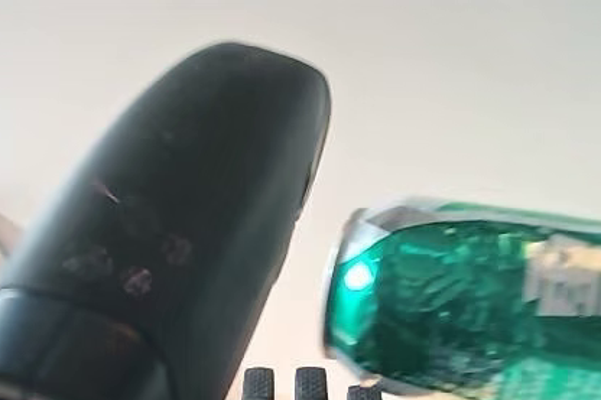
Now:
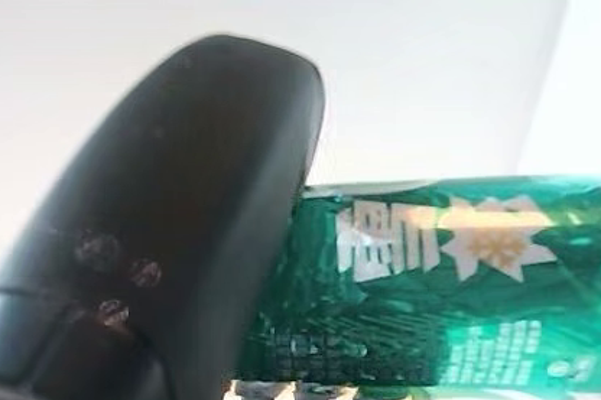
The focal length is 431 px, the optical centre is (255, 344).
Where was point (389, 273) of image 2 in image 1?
[576, 314]
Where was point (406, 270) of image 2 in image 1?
[596, 315]
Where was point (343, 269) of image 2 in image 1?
[526, 300]
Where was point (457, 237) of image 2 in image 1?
out of view
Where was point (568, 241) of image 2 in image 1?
out of view
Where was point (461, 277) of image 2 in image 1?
out of view
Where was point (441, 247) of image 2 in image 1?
out of view
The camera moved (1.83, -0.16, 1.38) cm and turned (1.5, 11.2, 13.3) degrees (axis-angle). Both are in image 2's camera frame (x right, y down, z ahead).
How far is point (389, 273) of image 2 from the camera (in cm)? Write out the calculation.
Match in image 1: (576, 314)
Lens distortion: small
Without the rotation = (576, 314) rotated by (-1.5, -11.2, -13.3) degrees = (448, 272)
Parallax in x = 448 - 389 = 59 px
Pixels from centre = 448 - 255 = 193 px
Depth = (focal length * move right - pixels from centre * move ahead) / parallax = (431 * 1.83 - 193 * 1.38) / 59 = (788.73 - 266.34) / 59 = 522.39 / 59 = 8.9 cm
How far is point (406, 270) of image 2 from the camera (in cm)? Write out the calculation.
Match in image 1: (596, 315)
Lens distortion: small
Without the rotation = (596, 315) rotated by (-1.5, -11.2, -13.3) degrees = (464, 270)
Parallax in x = 464 - 406 = 58 px
Pixels from centre = 464 - 255 = 209 px
Depth = (focal length * move right - pixels from centre * move ahead) / parallax = (431 * 1.83 - 209 * 1.38) / 58 = (788.73 - 288.42) / 58 = 500.31 / 58 = 8.6 cm
